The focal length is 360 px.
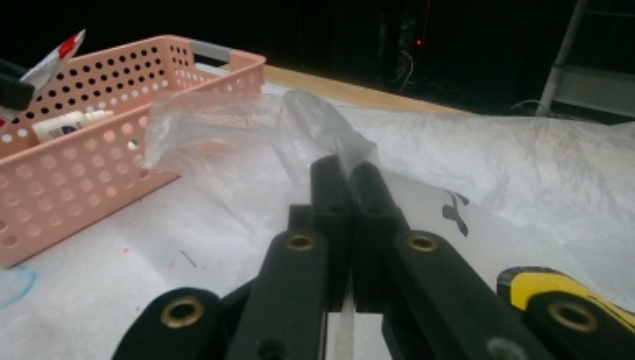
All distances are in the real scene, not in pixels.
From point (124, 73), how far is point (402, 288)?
1.645ft

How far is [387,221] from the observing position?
3.03 inches

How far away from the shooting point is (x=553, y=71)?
136.6 cm

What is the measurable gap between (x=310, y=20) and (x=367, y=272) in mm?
1475

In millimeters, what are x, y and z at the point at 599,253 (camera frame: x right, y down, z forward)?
(176, 46, 225)

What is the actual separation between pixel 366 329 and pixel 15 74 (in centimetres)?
33.0

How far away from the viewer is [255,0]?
1414 mm

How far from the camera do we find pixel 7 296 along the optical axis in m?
0.242

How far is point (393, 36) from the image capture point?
1.892 m

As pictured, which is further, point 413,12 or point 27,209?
point 413,12

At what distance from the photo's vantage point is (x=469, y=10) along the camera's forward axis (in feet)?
5.397

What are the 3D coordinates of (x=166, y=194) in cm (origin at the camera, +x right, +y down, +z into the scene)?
(-13.9, 1.4, 32.7)

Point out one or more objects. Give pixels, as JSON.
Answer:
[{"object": "bag", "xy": [236, 135]}]

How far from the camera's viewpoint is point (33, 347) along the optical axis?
0.211 m

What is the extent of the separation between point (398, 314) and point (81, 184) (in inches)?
11.33

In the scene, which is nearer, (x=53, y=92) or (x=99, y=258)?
(x=99, y=258)

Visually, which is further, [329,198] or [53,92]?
[53,92]

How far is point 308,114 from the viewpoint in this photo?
0.161 metres
